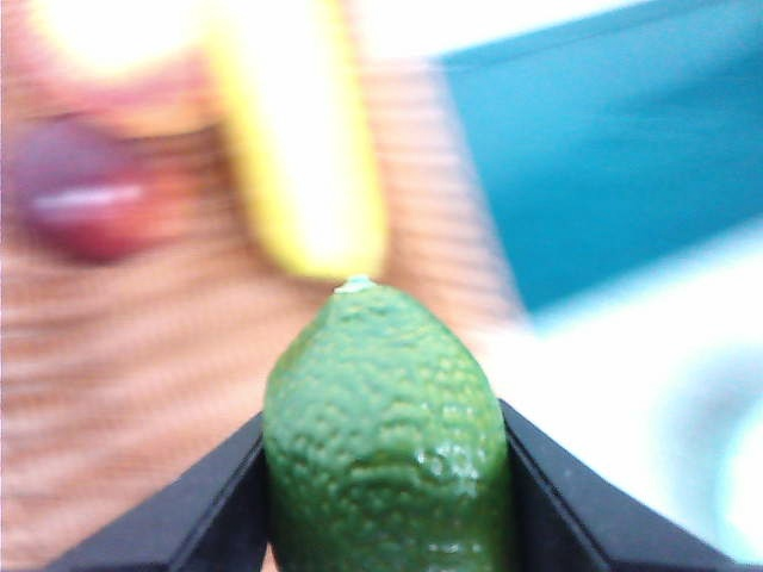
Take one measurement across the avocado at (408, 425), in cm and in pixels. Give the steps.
Real size ≈ 4.3 cm
Edge pixels: (264, 425), (504, 425)
Size in the image = 504 - 264 = 240 px
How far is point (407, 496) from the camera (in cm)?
8.1
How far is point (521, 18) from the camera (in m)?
0.322
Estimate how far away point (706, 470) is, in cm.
28.8
